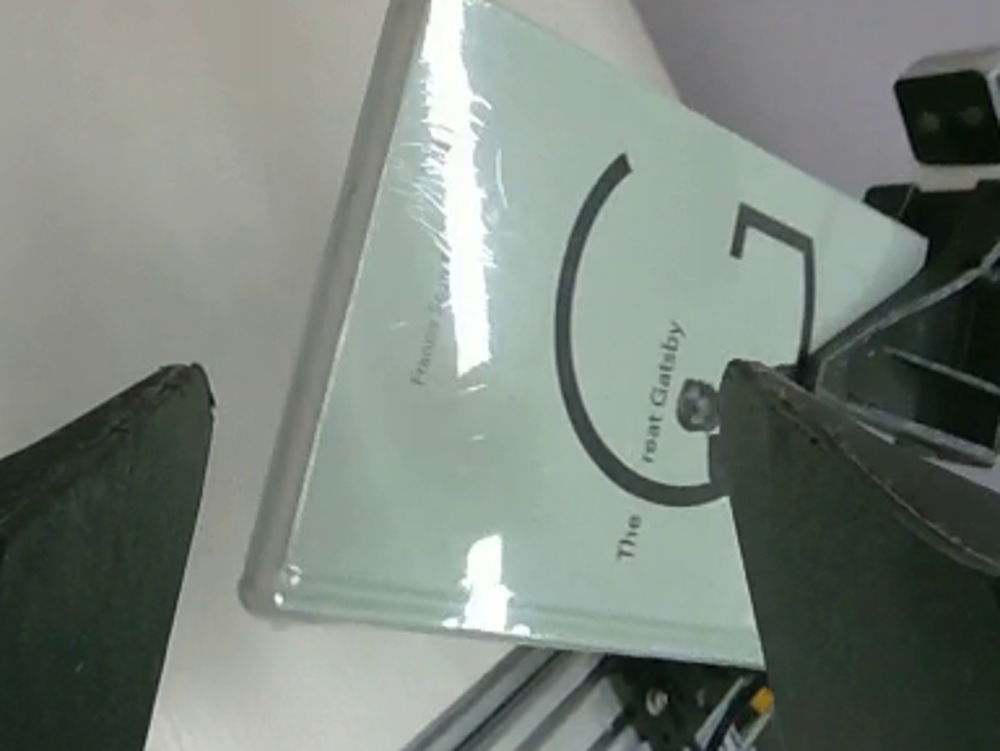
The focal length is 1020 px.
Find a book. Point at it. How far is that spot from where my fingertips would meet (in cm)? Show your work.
Where the fingertips would meet: at (461, 390), depth ≈ 14.9 cm
Book: at (559, 250), depth ≈ 25.3 cm
Forward = object depth - fingertip depth = 25.3 - 14.9 = 10.4 cm
Right of the fingertips ≈ 2.5 cm
Down from the fingertips ≈ -2.1 cm
Total distance = sqrt(forward^2 + right^2 + down^2) = sqrt(10.4^2 + 2.5^2 + (-2.1)^2) = 10.9 cm
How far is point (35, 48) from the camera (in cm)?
47.7
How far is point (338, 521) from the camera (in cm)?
21.7
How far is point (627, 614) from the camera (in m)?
0.265
